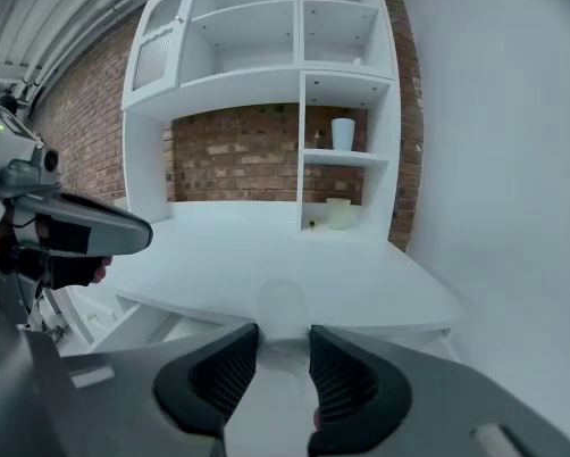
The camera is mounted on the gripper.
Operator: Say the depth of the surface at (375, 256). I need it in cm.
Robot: 38.8cm
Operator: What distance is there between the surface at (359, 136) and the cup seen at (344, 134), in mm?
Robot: 268mm
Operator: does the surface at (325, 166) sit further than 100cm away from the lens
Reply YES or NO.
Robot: NO
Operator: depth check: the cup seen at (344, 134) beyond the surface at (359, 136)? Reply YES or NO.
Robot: NO
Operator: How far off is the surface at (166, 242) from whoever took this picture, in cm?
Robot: 45.6cm
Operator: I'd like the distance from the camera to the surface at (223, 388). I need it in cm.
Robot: 5.7cm
